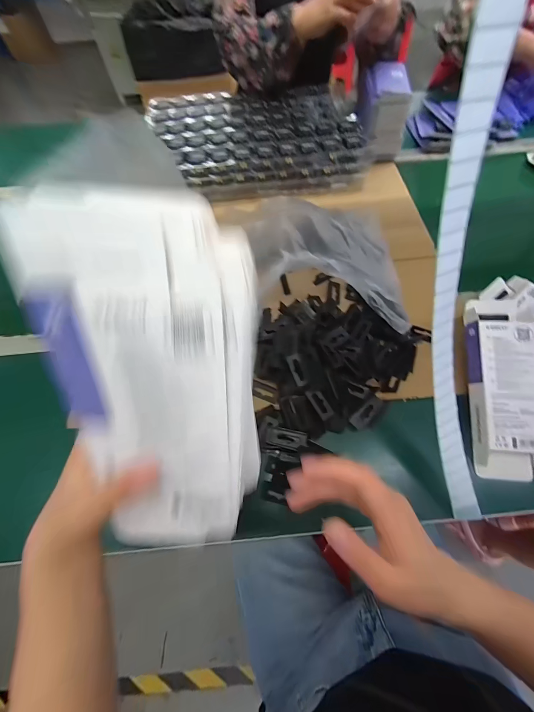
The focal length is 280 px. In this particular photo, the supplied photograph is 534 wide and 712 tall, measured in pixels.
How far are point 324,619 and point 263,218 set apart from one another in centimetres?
64.9

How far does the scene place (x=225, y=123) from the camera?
642 millimetres

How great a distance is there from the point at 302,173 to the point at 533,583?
4.601ft

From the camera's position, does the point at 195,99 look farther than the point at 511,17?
Yes

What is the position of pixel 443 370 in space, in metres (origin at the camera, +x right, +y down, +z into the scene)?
(0.187, 0.015, 0.293)

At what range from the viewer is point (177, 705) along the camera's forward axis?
0.813 meters

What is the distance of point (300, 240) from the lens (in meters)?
0.392

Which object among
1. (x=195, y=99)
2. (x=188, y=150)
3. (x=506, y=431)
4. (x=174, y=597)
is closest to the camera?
(x=506, y=431)

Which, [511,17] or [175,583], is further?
[175,583]

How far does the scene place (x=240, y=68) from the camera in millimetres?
674

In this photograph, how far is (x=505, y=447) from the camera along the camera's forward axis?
0.348 meters

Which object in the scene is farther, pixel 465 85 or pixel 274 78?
pixel 274 78

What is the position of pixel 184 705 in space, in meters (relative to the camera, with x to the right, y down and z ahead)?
(-0.242, 1.027, 0.817)

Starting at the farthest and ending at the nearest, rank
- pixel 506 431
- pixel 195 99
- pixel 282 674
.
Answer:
pixel 195 99 → pixel 282 674 → pixel 506 431

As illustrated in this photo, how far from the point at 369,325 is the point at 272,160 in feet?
1.354

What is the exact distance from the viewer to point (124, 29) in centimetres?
156.1

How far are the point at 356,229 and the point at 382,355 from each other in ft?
0.710

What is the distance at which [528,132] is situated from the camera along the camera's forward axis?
2.451ft

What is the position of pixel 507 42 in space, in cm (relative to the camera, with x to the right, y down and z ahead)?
(15.0, -19.6, 17.4)

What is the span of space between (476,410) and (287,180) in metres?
0.560

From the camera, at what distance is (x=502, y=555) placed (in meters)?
0.857

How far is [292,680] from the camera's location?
16.00 inches

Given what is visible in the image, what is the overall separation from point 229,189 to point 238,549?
729mm
